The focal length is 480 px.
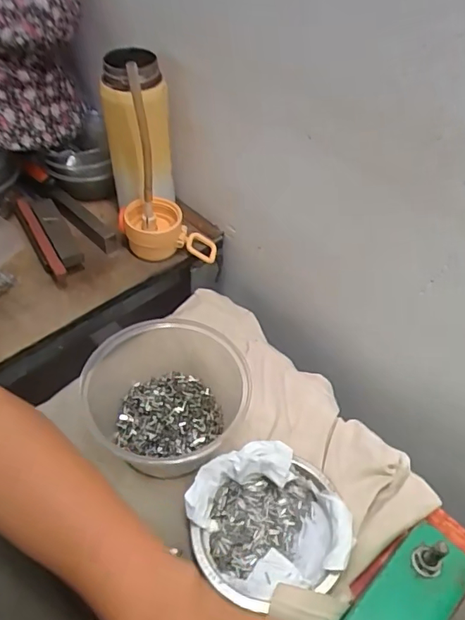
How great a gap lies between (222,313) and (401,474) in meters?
0.26

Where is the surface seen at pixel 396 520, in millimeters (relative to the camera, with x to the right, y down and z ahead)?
(137, 176, 406)

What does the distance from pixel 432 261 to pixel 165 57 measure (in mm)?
345

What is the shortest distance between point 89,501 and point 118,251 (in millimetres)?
338

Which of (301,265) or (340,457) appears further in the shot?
(301,265)

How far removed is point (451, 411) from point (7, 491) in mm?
403

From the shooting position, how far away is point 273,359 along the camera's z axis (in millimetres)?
538

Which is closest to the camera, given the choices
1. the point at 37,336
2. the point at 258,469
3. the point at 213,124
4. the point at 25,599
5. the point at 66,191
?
the point at 25,599

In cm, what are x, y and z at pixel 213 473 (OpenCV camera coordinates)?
(-1.6, 13.9, 41.1)

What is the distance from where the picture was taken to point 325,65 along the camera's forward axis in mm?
399

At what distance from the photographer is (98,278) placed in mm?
547

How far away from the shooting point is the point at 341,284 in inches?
19.64

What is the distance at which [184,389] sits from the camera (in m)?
0.48

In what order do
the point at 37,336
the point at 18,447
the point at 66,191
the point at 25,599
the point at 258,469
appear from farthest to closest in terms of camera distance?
the point at 66,191 → the point at 37,336 → the point at 258,469 → the point at 25,599 → the point at 18,447

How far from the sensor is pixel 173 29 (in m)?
0.46

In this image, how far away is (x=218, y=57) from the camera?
0.45 m

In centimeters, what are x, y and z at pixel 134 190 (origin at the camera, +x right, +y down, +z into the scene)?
(-11.2, -13.7, 55.5)

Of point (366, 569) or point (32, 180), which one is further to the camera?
point (32, 180)

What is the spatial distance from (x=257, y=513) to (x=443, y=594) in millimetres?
150

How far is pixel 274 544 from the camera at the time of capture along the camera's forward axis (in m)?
0.40

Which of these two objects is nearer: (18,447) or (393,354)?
(18,447)

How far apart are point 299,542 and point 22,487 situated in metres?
0.23

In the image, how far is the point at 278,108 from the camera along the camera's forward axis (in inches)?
17.87
